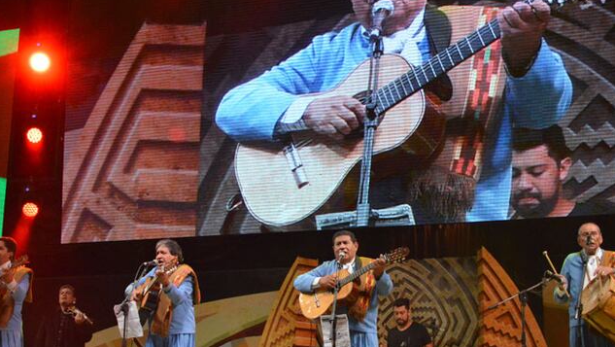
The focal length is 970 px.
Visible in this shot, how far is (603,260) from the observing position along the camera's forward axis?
7.00 m

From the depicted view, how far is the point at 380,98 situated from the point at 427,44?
0.66 meters

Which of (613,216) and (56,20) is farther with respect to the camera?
(56,20)

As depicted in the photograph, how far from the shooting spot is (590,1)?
8440mm

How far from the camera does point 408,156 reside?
8.83 m

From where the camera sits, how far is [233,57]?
9714 millimetres

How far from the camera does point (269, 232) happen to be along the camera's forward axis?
30.4 ft

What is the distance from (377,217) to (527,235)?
1.33 metres

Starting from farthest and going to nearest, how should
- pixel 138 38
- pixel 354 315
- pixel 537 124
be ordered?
1. pixel 138 38
2. pixel 537 124
3. pixel 354 315

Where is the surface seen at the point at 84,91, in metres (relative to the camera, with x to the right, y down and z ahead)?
(-2.34, -0.85, 10.18)

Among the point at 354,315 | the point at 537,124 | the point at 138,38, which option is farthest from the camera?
the point at 138,38

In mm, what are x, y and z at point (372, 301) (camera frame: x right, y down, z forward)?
(469, 925, 7026)

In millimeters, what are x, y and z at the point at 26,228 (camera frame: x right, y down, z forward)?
(-3006, 593, 10409)

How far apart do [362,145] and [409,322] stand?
1.66 m

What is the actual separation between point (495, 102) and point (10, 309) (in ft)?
14.7

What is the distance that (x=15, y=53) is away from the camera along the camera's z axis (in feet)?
35.7

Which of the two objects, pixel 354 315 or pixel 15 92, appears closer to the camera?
pixel 354 315

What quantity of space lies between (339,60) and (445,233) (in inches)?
76.3

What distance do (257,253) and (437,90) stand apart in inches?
91.2

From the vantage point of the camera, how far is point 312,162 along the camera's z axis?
30.0 ft

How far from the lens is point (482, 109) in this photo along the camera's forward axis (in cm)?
865

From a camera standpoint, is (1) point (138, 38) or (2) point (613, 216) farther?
(1) point (138, 38)

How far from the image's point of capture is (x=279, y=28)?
9.63 m
